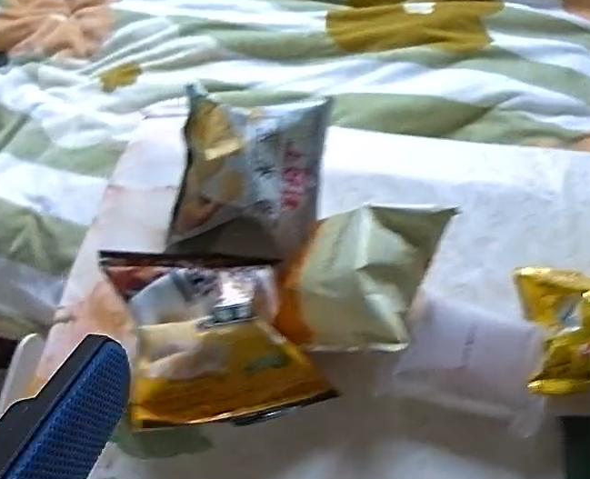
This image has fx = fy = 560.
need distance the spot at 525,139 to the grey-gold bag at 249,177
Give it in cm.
47.7
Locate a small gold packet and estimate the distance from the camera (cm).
568,332, 30.5cm
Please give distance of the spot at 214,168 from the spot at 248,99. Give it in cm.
41.6
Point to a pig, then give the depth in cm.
not in view
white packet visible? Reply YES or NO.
YES
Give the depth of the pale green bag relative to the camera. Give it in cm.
30.3
